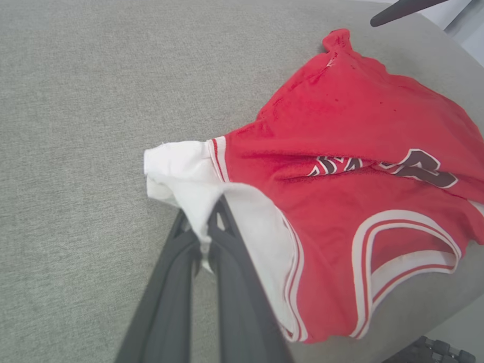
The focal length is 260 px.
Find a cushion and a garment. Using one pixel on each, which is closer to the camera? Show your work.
Cushion: at (9, 154), depth: about 20.6 cm
Garment: at (353, 134), depth: about 26.0 cm
Depths: 20.6 < 26.0
Closer: cushion
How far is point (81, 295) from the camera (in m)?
0.174
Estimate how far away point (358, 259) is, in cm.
21.7
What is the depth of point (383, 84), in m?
0.325
